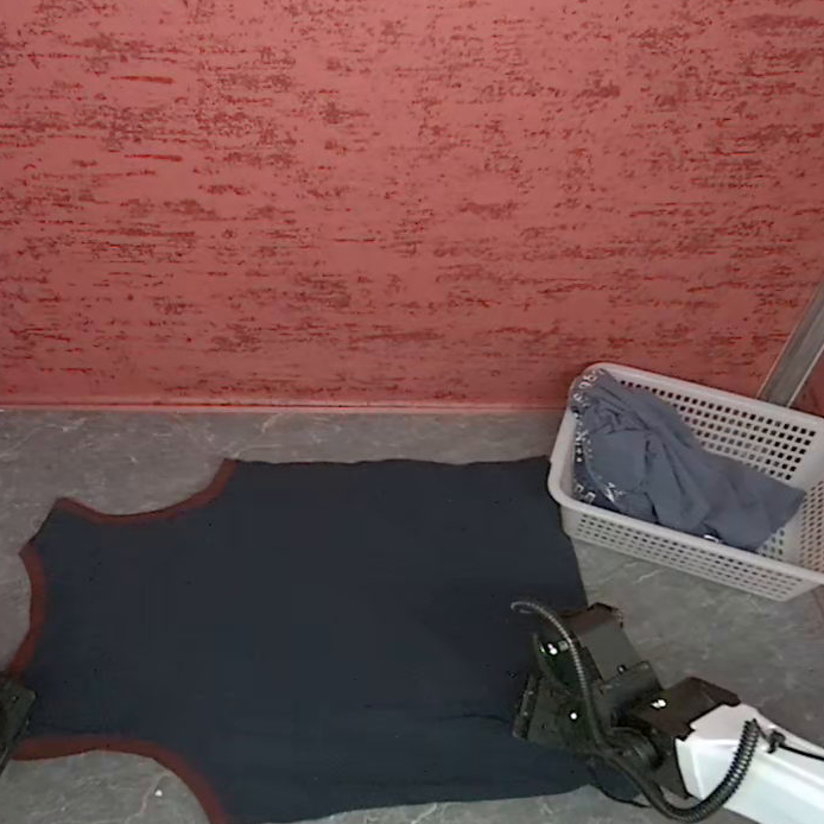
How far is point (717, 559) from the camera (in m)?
1.00
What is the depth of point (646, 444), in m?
1.03
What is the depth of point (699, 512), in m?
1.04
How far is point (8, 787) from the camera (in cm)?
88.9
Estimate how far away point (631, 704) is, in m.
0.69
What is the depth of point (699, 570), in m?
1.03
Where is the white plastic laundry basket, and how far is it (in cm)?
(712, 483), 109.3 cm
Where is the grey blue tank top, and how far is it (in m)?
(632, 452), 1.037 m
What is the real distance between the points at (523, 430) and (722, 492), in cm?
27.5
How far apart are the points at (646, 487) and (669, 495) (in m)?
0.03
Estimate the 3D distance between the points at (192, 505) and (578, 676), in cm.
57.4
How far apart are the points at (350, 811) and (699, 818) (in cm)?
40.1
